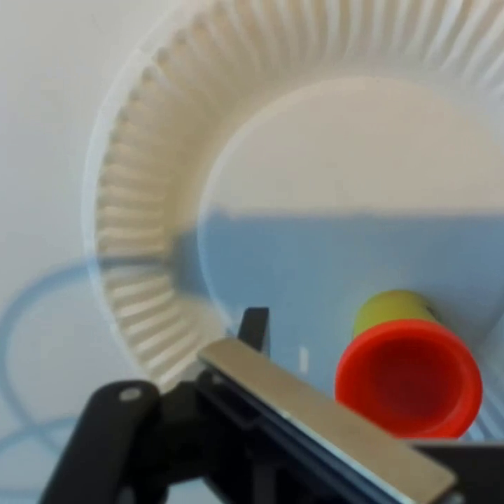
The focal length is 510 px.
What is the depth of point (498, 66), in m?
0.187
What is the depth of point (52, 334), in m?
0.251
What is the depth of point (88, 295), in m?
0.242
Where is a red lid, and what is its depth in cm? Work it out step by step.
Location: (409, 385)
Edges: (353, 341), (475, 415)
Apparent span = sqrt((475 - 353)^2 + (415 - 341)^2) = 143 px
Actual span ≈ 4.9 cm
Depth = focal length * actual span / apparent span = 510 * 4.9 / 143 = 17.5 cm
